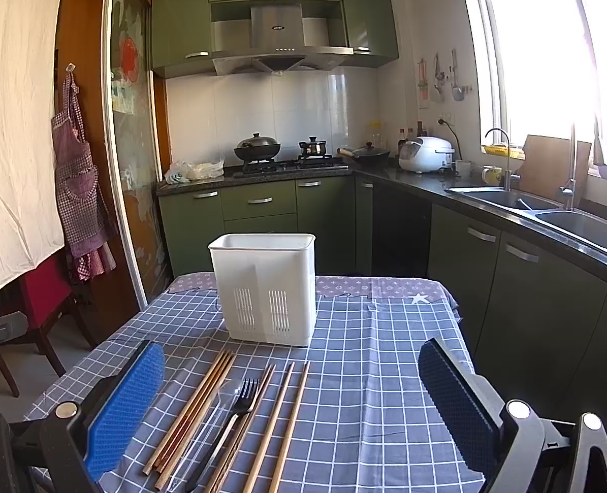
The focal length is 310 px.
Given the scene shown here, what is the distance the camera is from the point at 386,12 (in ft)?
5.933

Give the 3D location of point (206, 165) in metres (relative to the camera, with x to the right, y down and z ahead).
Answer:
(-0.672, -0.573, 2.066)

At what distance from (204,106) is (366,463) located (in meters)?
2.446

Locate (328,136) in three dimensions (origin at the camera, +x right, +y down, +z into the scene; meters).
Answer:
(0.209, -0.882, 2.410)

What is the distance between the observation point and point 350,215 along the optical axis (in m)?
2.083

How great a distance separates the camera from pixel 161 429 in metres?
0.295

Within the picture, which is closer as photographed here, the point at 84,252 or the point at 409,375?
the point at 409,375

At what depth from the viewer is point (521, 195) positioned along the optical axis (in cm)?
108.8

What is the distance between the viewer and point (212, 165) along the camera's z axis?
6.748 ft

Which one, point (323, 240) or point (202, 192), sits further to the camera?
point (323, 240)

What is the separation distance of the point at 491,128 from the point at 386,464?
1783mm

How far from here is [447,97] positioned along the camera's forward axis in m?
1.653

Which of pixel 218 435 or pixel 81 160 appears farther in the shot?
pixel 81 160

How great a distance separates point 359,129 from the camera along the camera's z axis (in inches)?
95.98

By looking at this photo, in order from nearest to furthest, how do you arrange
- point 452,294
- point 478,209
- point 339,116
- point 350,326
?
1. point 350,326
2. point 478,209
3. point 452,294
4. point 339,116

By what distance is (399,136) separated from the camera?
2148mm

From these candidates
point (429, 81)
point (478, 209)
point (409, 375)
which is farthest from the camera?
point (429, 81)

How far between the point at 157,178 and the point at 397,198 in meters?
1.538

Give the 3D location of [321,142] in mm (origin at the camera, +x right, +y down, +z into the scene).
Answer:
(131, -743, 2151)

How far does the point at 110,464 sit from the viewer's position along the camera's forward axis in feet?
0.195

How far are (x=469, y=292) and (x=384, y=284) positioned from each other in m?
0.557

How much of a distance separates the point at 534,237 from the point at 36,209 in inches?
67.27

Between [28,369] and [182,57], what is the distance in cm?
222.1
